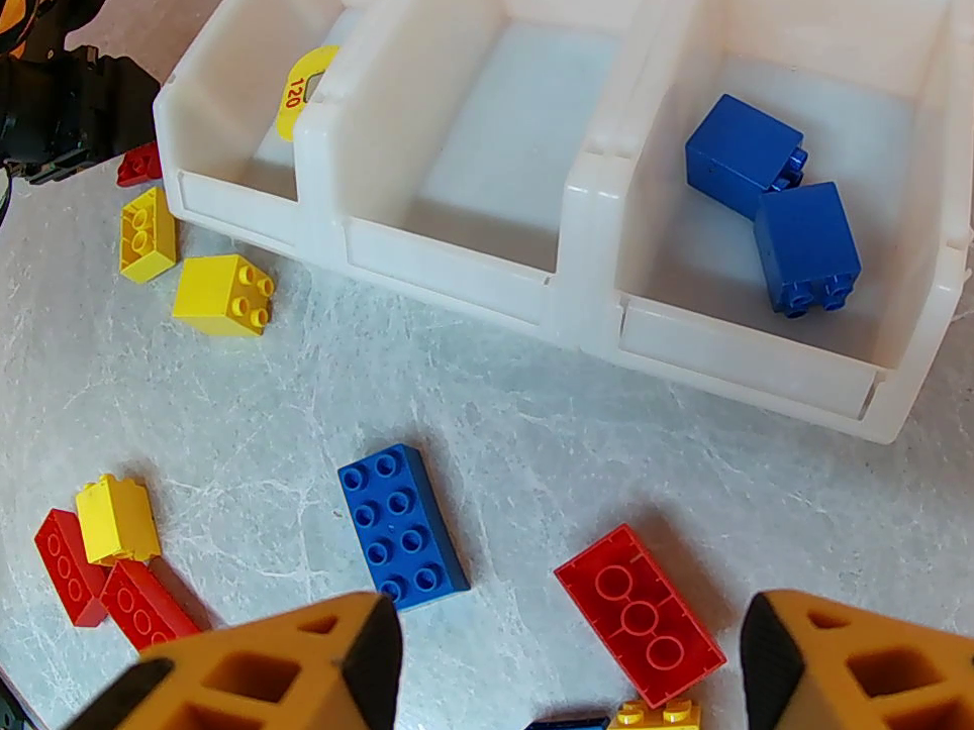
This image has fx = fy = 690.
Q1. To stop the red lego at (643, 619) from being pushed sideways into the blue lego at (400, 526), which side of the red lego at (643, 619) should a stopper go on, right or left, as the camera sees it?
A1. left

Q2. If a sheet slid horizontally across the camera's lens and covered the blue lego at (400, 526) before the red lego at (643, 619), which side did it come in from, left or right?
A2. left

